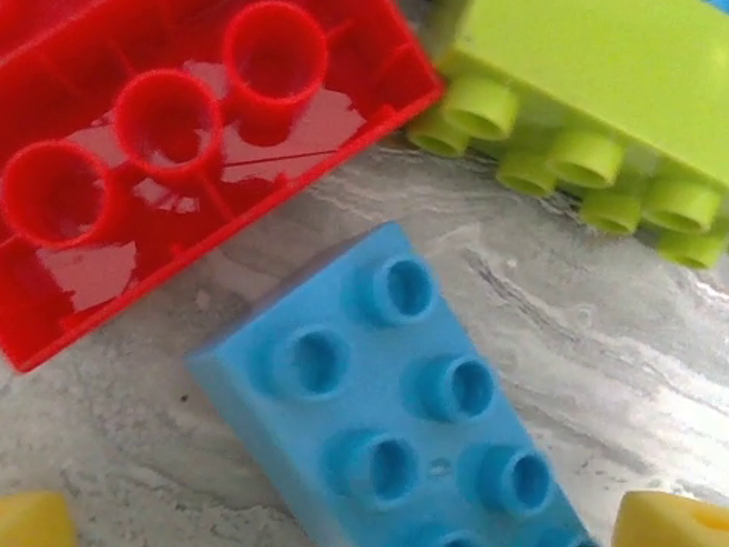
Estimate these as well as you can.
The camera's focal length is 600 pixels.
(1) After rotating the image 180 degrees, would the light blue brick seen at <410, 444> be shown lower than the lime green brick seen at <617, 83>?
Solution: no
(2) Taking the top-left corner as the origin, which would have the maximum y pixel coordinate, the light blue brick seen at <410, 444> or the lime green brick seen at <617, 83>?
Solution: the light blue brick
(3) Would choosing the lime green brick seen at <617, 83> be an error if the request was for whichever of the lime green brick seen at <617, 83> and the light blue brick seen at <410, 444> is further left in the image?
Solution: yes
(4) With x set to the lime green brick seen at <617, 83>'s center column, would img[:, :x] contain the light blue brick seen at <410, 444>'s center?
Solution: yes
